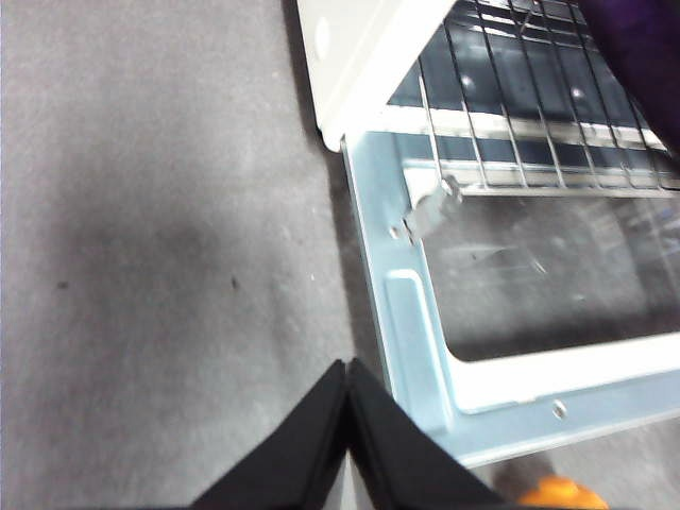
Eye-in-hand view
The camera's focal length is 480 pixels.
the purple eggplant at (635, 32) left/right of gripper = right
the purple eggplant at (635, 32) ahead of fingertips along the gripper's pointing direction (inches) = 7.0
